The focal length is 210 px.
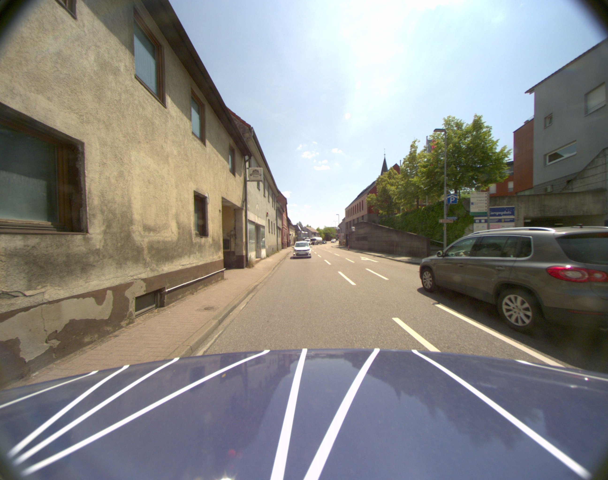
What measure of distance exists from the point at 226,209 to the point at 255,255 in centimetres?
387

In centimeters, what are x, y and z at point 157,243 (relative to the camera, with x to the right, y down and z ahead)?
(-293, 3, 424)

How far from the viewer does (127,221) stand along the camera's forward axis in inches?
138

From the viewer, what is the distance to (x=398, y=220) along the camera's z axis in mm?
25370

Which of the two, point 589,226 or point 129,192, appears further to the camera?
point 589,226

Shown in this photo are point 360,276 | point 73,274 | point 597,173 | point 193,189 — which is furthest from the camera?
point 597,173

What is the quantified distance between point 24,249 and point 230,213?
876 cm

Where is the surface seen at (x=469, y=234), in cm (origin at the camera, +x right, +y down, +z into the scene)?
(1129, -57, 1470)

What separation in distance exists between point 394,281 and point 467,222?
10.5 m

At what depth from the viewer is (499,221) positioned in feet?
46.5

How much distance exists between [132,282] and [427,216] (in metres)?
20.6

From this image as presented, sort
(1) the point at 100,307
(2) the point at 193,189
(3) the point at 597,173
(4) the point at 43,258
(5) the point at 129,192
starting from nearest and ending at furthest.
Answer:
(4) the point at 43,258 → (1) the point at 100,307 → (5) the point at 129,192 → (2) the point at 193,189 → (3) the point at 597,173

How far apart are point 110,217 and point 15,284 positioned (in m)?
1.34

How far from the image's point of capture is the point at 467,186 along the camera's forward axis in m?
16.3

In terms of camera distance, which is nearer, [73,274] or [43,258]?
[43,258]

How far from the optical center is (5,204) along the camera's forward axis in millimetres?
2350

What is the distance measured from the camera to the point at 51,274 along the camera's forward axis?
243 centimetres

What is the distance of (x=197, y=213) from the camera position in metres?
6.36

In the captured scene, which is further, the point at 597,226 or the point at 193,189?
the point at 597,226

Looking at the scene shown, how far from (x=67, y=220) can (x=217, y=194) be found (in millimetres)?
4961

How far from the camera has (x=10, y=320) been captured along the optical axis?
6.78 feet

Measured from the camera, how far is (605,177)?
42.2 ft

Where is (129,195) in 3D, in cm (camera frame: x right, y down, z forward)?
(-295, -78, 359)
